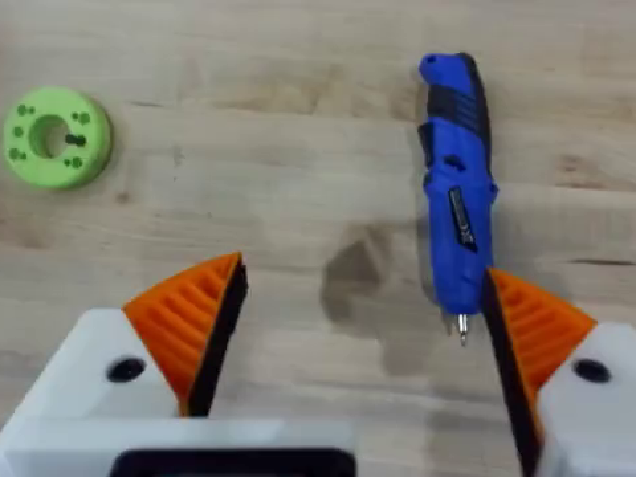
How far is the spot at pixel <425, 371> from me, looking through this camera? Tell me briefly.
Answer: Around 39.1 cm.
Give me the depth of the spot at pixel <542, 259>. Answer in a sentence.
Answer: It's about 38.0 cm away.
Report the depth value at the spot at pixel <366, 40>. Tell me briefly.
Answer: 40.8 cm from the camera.
